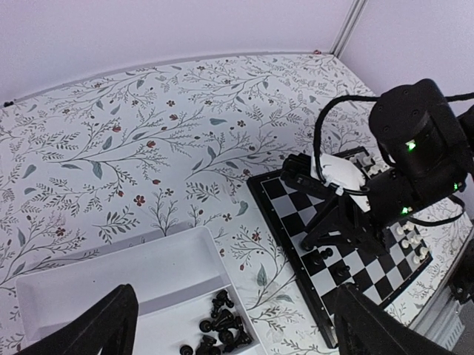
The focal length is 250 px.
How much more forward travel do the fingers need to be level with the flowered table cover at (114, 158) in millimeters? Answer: 284 millimeters
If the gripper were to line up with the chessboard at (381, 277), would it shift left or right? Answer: right
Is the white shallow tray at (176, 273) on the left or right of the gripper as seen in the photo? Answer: left
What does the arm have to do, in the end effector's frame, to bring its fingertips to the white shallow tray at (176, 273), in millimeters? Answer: 75 millimeters to the left / 155 millimeters down / 152 millimeters forward
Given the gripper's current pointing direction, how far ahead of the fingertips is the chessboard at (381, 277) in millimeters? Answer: 165 millimeters
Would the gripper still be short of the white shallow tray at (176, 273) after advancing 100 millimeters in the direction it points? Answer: yes
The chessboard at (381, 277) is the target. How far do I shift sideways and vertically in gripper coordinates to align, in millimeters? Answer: 228 millimeters to the right / 201 millimeters down
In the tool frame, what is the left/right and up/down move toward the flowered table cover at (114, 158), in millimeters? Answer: 195 millimeters to the left / 51 millimeters down
